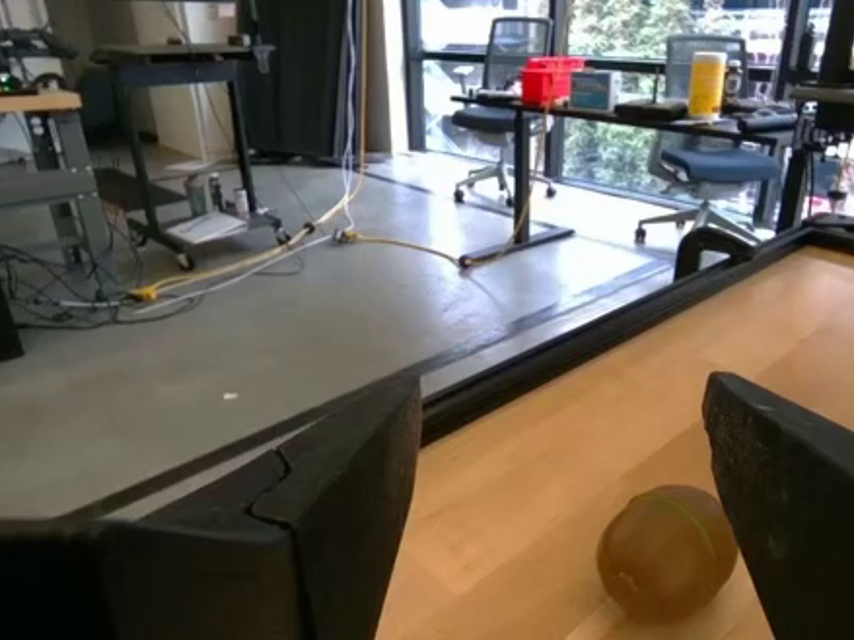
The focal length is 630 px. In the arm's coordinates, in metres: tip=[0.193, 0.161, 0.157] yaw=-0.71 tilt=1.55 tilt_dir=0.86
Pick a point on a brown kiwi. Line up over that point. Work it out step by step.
Brown kiwi: pixel (670, 547)
Going straight down, the gripper lands: below the picture
Error right in the picture ≈ 0.060 m
Error up in the picture ≈ 0.108 m
Picture right, in the arm's axes = (cos(yaw), sin(yaw)) = (cos(-0.71), sin(-0.71)) = (0.758, -0.652)
Picture up, in the arm's axes = (-sin(yaw), cos(yaw)) = (0.652, 0.758)
Move = error right × picture right + error up × picture up = 0.060 × (0.758, -0.652) + 0.108 × (0.652, 0.758) = (0.116, 0.043) m
Target = tip + move = (0.193, 0.161) + (0.116, 0.043) = (0.309, 0.204) m
Distance to move = √(0.116² + 0.043²) = 0.124 m
Lined up before the move (within 0.02 m)? 0.124 ≥ 0.02, so no
